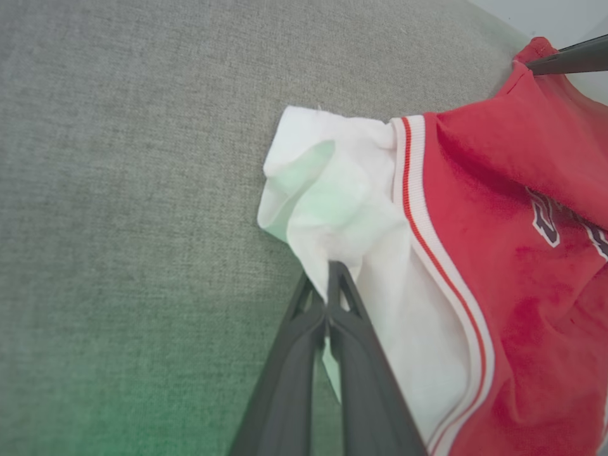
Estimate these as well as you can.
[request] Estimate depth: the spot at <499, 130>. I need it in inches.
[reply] Roughly 5.2 inches from the viewpoint.
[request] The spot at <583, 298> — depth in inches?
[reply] The depth is 6.2 inches.
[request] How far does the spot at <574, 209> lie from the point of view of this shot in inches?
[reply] It's about 5.8 inches away.
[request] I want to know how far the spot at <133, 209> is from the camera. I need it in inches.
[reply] Maybe 4.1 inches.
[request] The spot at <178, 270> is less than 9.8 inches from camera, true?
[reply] yes
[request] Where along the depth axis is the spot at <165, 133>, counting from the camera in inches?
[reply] The camera is 4.6 inches from the spot at <165, 133>.
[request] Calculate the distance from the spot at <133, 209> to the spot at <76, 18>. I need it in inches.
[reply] The distance is about 3.4 inches.
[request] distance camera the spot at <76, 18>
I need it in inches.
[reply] 4.8 inches.
